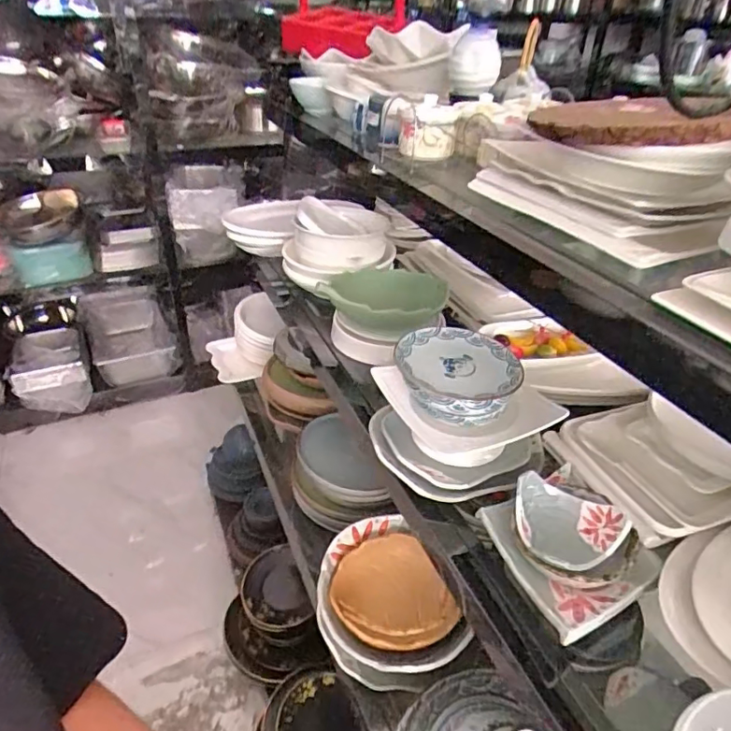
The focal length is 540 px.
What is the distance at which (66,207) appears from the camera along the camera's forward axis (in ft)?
7.514

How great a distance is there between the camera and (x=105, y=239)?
7.195 feet

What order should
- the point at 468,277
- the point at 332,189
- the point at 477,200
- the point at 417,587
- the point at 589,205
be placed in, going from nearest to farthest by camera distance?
1. the point at 589,205
2. the point at 477,200
3. the point at 417,587
4. the point at 468,277
5. the point at 332,189

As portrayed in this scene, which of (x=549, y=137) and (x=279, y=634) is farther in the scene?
(x=279, y=634)

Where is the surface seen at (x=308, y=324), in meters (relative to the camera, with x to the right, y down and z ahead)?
(-0.127, -0.090, 1.196)

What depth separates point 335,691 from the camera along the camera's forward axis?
3.737 ft

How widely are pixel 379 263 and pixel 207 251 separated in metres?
1.375

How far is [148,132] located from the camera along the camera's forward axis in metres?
2.406

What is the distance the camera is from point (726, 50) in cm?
167.2

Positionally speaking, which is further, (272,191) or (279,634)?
(272,191)

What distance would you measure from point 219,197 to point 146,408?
99.8 centimetres

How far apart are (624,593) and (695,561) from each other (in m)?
0.086

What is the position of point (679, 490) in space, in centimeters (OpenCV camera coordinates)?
(38.0, 15.1, 65.5)

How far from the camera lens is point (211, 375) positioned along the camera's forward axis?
252.5 cm

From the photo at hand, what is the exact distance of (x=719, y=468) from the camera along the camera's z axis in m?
0.656

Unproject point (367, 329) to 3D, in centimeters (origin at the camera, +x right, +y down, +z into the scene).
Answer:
(0.4, -6.9, 103.1)

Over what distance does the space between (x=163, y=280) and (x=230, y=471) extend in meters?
1.062

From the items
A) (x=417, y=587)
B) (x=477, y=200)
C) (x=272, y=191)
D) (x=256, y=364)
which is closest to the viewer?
(x=477, y=200)

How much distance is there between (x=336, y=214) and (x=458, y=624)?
0.903 metres

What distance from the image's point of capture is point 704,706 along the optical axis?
18.24 inches

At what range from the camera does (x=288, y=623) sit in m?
1.282

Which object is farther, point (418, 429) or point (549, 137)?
point (418, 429)

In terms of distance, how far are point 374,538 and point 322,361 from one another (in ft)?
1.329
